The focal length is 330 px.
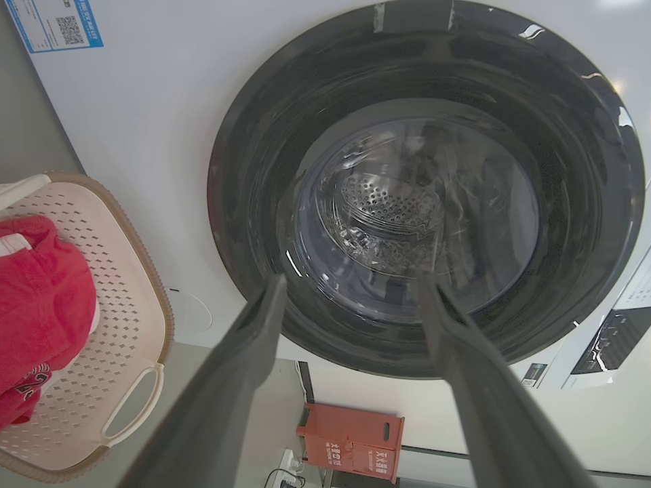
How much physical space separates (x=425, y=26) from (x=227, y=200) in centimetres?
26.8

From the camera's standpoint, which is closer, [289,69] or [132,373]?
[289,69]

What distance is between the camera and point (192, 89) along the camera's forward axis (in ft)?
1.15

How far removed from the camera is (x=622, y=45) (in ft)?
0.79

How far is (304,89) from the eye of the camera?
31.5 cm

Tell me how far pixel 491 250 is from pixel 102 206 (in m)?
0.45

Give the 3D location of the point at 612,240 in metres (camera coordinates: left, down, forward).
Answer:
(-0.307, -0.003, 0.326)

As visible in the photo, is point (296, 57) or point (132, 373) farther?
point (132, 373)

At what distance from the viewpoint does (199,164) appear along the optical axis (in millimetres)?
400

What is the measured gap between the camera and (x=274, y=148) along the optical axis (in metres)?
0.36

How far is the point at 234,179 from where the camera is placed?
14.91 inches

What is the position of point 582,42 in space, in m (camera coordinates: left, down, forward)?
(-0.214, -0.169, 0.248)

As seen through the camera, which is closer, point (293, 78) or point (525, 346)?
point (293, 78)

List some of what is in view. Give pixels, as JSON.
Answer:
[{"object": "orange box", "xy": [350, 436]}, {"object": "basket", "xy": [127, 285]}]

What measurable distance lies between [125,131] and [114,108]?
1.05 inches

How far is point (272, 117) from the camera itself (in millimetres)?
336

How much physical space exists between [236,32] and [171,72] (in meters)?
0.09

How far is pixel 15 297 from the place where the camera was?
304 mm
